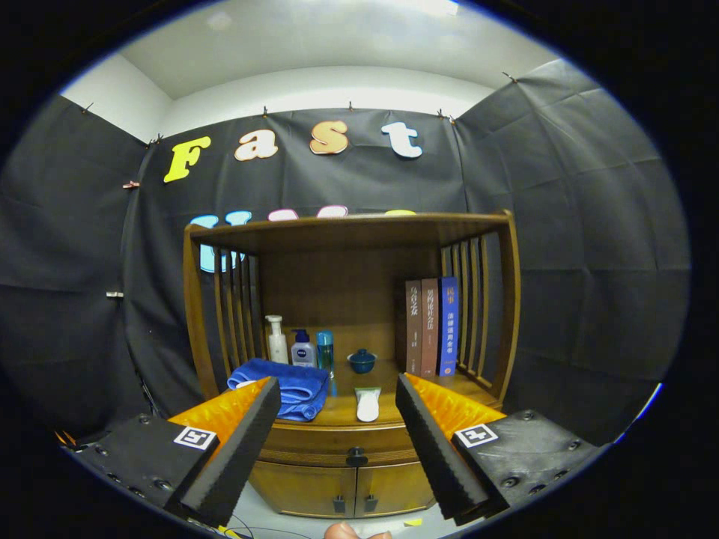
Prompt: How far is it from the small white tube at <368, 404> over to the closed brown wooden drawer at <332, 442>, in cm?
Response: Approximately 10.6 cm.

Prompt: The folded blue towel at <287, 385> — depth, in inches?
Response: Approximately 15.0 in.

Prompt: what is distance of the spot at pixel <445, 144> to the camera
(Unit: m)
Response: Approximately 1.180 m.

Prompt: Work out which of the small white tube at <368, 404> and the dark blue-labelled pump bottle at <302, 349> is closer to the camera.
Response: The small white tube.

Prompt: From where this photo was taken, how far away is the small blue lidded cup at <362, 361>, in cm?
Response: Approximately 55.5 cm.

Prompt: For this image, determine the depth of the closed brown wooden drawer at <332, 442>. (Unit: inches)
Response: Approximately 12.9 in.

